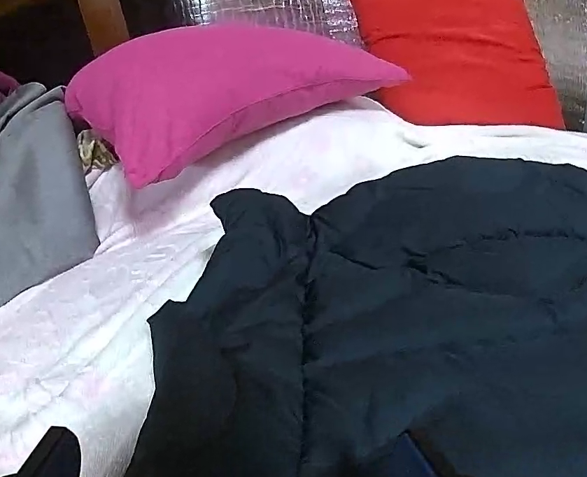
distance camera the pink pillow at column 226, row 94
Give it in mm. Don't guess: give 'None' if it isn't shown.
That's 438 mm.
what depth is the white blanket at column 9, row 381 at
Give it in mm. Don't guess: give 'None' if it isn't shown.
I'd say 287 mm.
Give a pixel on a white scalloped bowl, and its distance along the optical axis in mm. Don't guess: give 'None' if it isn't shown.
None
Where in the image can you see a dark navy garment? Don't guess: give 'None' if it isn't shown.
column 478, row 367
